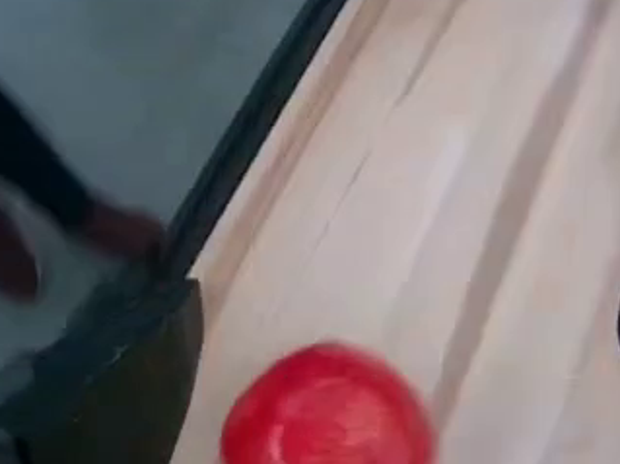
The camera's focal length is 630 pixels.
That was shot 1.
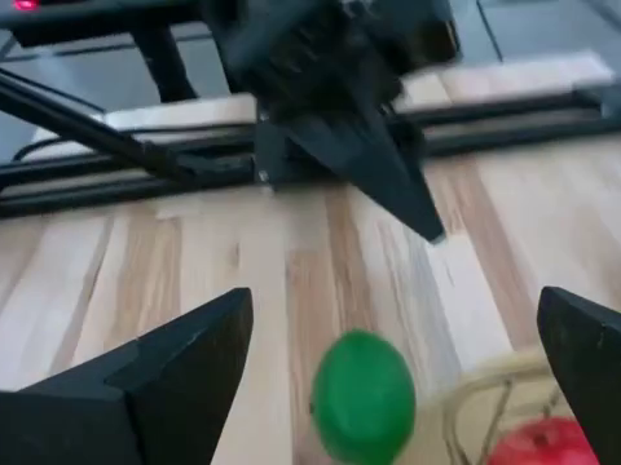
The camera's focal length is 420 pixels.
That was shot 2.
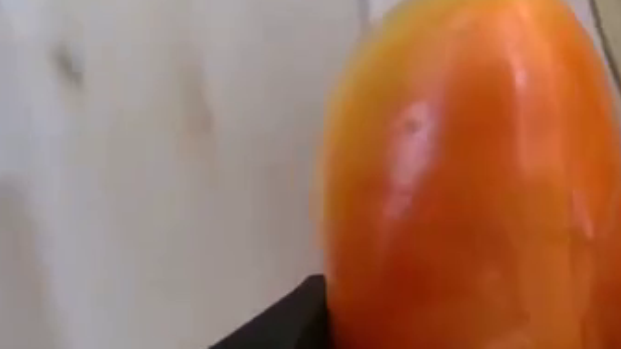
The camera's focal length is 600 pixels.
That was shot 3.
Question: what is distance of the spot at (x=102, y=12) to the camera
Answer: 15.5 cm

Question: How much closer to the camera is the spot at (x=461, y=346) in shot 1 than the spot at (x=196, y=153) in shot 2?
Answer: 19.3 cm

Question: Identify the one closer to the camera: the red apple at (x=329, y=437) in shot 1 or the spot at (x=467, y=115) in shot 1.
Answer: the red apple at (x=329, y=437) in shot 1

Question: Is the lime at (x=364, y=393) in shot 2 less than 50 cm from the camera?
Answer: yes

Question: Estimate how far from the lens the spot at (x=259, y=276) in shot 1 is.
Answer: 31.5 cm

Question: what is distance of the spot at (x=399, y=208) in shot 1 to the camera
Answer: 32.2 cm

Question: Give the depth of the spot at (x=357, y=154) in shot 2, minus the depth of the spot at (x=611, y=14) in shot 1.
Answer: -15.7 cm

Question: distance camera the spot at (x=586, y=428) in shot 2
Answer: 8.2 cm

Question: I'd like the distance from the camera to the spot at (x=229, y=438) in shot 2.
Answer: 30.4 cm

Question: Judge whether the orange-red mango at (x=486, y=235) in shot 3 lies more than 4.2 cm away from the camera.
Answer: yes

